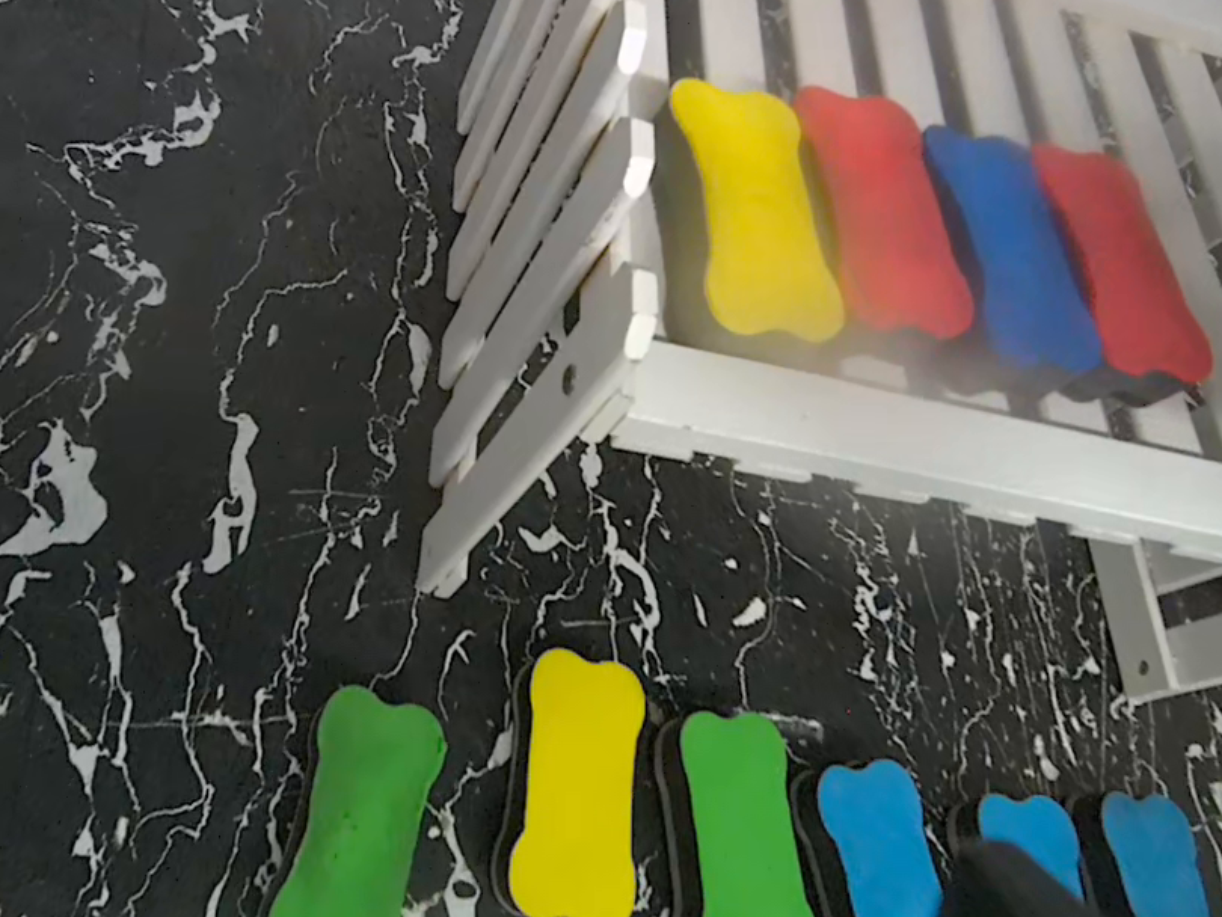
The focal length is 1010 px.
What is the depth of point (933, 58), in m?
0.335
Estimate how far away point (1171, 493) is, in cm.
25.5
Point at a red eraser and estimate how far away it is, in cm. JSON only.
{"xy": [898, 266], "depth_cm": 25.1}
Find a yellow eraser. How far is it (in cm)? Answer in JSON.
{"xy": [767, 279], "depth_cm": 23.9}
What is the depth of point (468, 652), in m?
0.335
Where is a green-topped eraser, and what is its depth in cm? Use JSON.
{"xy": [335, 914], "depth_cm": 27.3}
